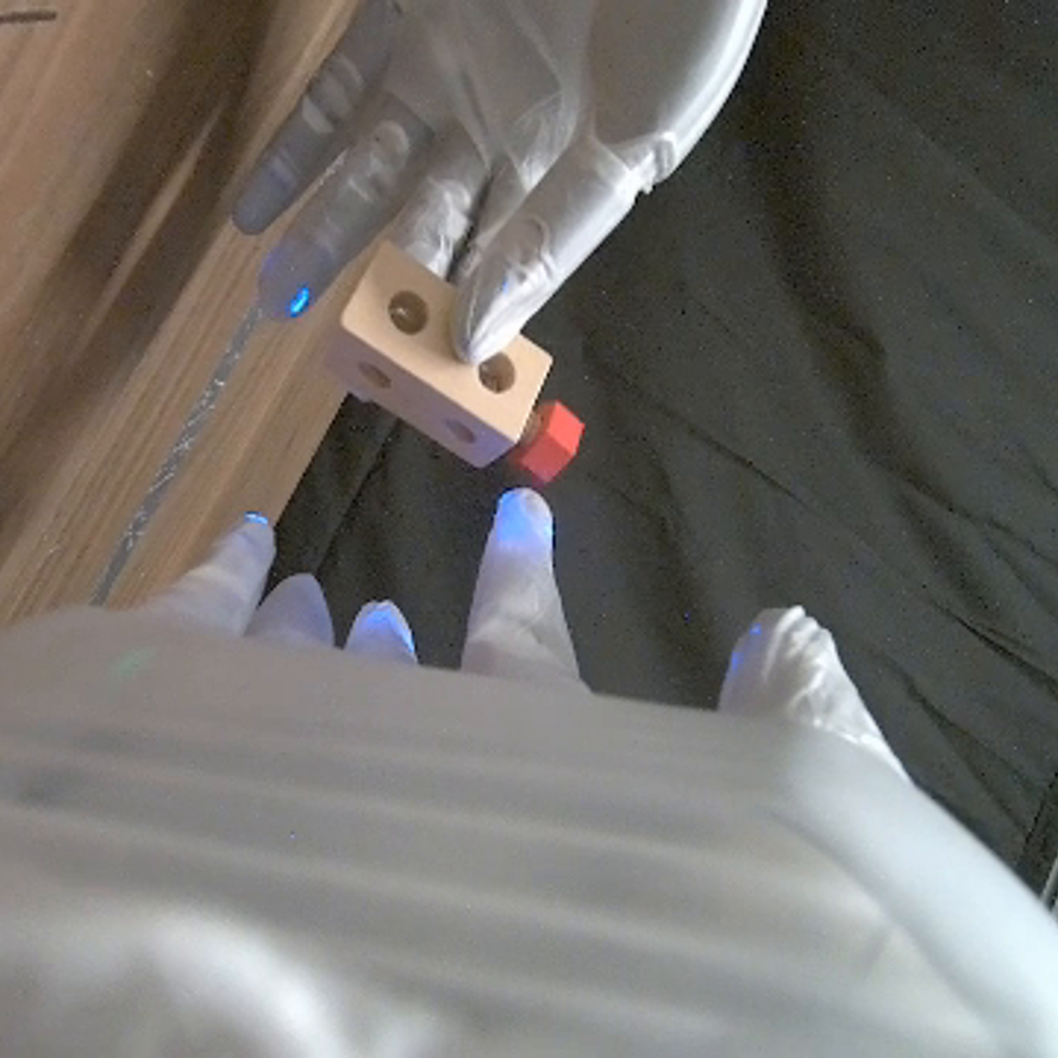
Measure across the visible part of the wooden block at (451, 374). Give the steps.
True size: about 5.9 cm
Opposite edges: (344, 300), (528, 427)
Size in the image = sqrt((528 - 344)^2 + (427 - 300)^2) = 224 px
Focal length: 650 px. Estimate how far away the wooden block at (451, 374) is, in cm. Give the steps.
Depth = focal length * true size / size in the image = 650 * 5.9 / 224 = 17.1 cm
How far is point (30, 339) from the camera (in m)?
0.208
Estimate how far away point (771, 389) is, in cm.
66.0
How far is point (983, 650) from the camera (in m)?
0.661
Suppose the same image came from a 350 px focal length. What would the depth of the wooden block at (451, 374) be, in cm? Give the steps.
Depth = focal length * true size / size in the image = 350 * 5.9 / 224 = 9.2 cm
